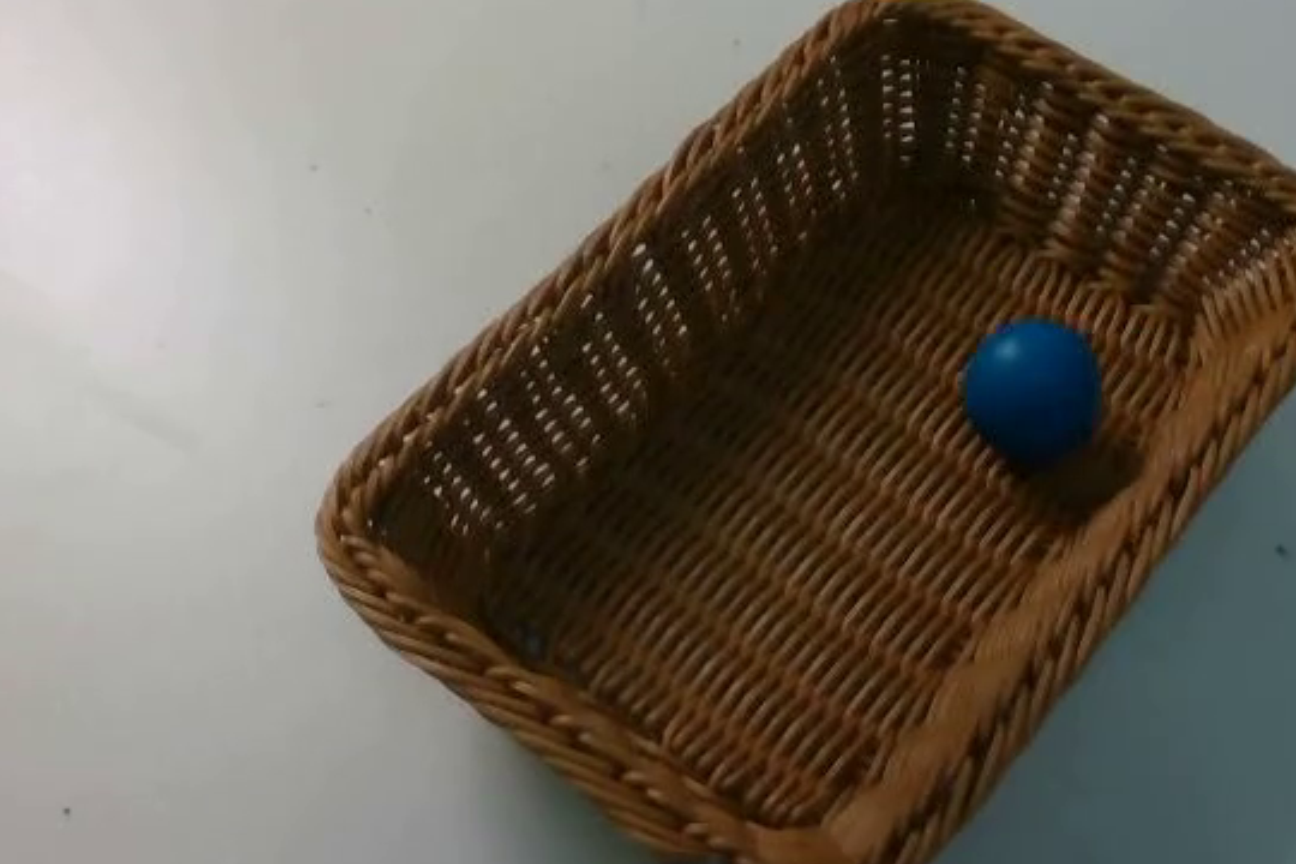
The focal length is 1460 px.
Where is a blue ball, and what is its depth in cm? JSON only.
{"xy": [1030, 382], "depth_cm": 44.9}
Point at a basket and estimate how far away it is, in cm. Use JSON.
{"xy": [694, 526], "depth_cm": 46.9}
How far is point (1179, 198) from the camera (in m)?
0.482
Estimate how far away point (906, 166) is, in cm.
53.7
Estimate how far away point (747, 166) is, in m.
0.483
